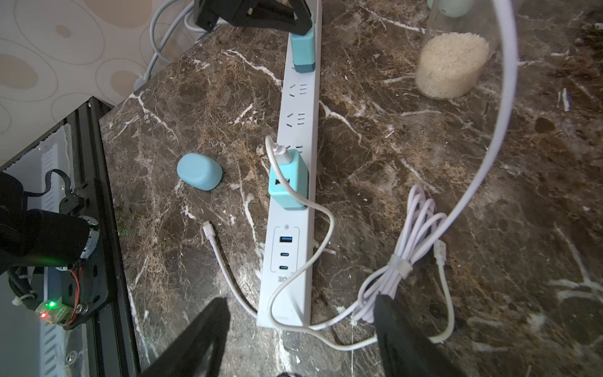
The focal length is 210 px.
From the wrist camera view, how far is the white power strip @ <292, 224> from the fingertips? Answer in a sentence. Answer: The white power strip @ <292, 224> is 0.113 meters away.
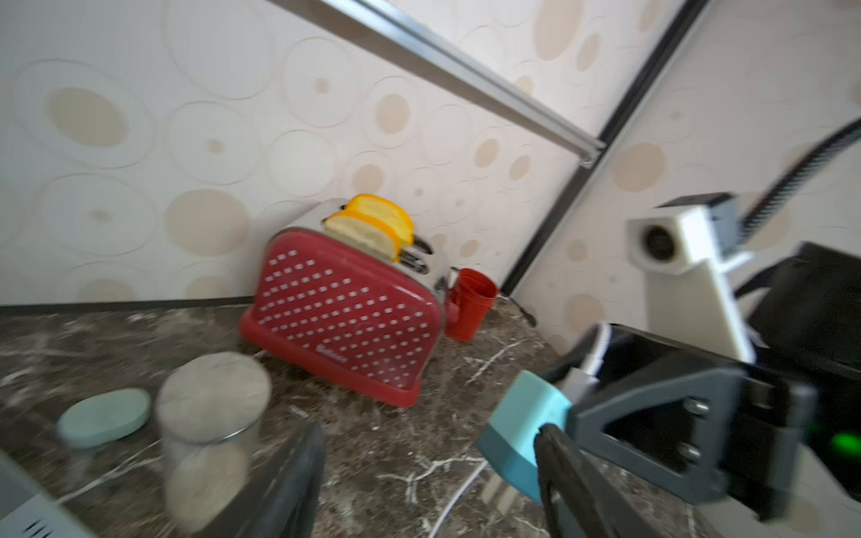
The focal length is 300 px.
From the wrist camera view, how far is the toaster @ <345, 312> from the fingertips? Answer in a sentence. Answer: The toaster @ <345, 312> is 0.304 meters away.
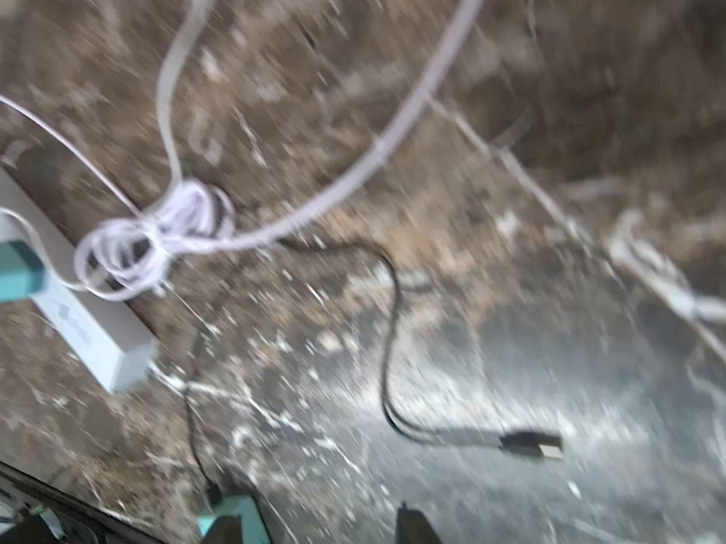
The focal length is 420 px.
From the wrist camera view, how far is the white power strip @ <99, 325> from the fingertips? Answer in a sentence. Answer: The white power strip @ <99, 325> is 0.265 meters away.
